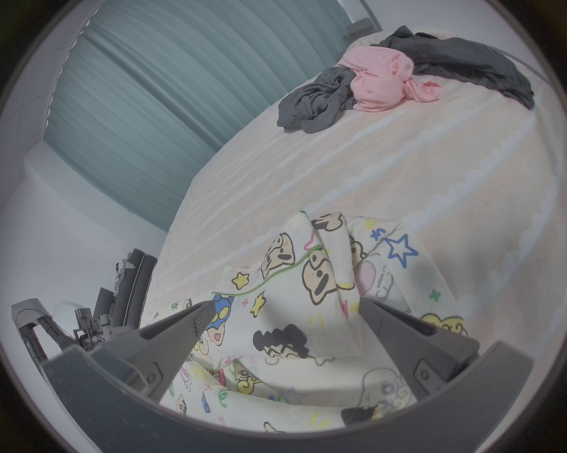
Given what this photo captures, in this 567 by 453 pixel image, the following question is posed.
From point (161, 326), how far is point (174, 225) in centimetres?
83.9

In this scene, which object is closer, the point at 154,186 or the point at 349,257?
the point at 349,257

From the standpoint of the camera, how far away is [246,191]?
1.064 ft

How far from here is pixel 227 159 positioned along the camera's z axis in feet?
2.130

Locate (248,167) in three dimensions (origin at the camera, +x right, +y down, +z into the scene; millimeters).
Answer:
(-95, -167, 404)

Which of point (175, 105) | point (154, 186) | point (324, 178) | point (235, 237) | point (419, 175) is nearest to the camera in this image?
point (419, 175)

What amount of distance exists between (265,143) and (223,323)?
46.5 cm

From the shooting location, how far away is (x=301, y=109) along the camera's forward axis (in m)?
0.270

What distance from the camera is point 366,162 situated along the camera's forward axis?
0.165m

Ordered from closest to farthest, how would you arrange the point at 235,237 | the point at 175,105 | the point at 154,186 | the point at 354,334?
the point at 354,334 → the point at 235,237 → the point at 175,105 → the point at 154,186

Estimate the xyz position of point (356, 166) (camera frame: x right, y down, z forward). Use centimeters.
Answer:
(9.2, -7.6, 17.2)

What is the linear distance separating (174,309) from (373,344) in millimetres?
346

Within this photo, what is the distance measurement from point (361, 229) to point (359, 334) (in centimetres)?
7.8

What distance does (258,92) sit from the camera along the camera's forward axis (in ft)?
3.382

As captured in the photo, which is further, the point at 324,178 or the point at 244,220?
the point at 244,220

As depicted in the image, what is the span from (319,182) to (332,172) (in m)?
0.022

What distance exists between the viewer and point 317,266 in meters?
0.107

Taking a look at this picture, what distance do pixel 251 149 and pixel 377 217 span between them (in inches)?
19.02

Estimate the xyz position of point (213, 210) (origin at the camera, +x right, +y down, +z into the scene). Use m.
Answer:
(-0.193, -0.045, 0.398)

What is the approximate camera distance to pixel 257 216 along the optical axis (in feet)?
0.818

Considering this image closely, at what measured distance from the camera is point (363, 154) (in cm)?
17.3

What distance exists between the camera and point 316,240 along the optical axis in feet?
0.385

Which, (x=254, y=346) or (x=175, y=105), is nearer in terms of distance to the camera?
(x=254, y=346)
